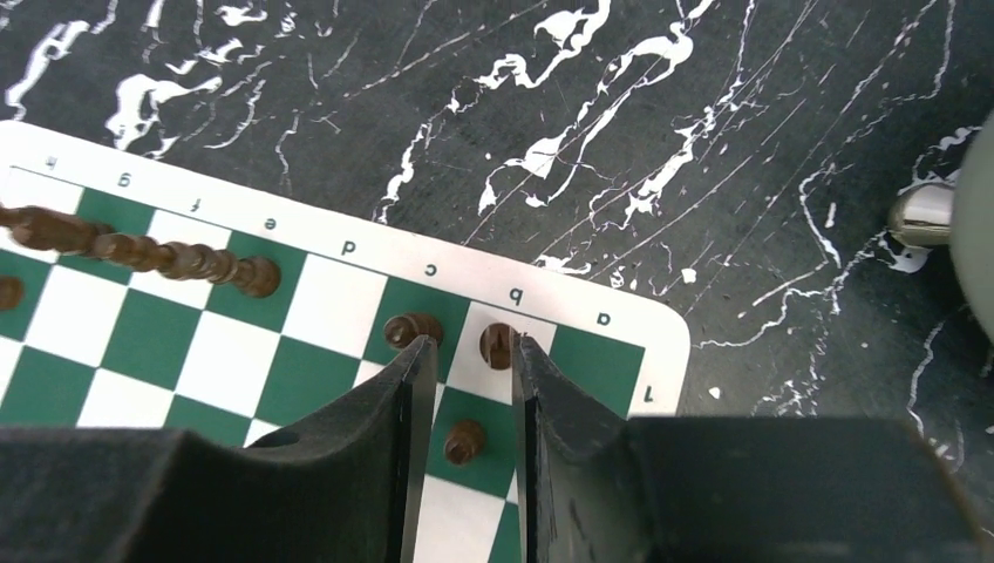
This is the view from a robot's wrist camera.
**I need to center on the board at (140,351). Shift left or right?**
left

